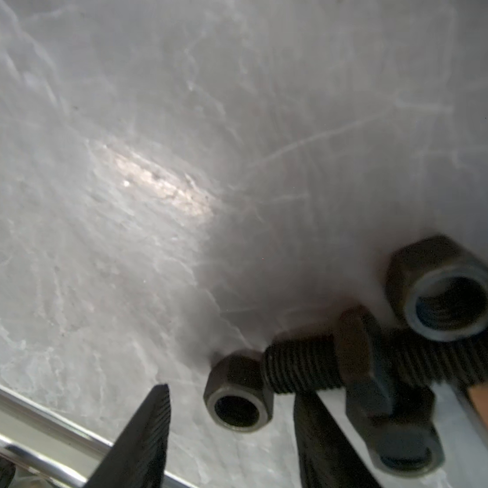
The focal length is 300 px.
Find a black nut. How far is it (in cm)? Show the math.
Pixel: (236, 395)
Opposite edges: (207, 408), (263, 383)
Span in pixels = √((263 − 207)² + (408 − 383)²) = 61 px
Real span ≈ 2.0 cm
Depth = focal length × real span ÷ span in pixels = 300 × 2.0 ÷ 61 = 9.8 cm
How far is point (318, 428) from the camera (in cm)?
7.3
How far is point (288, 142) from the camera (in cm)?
7.1
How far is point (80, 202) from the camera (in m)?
0.089
